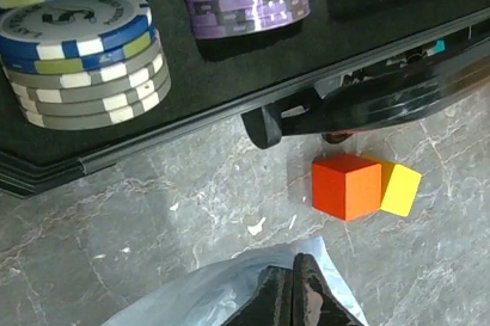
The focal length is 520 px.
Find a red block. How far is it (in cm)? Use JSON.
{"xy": [345, 173], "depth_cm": 24.7}
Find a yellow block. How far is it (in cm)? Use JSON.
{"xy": [402, 179], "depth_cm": 27.4}
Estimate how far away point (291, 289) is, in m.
0.11
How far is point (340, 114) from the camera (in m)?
0.16
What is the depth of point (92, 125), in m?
0.12
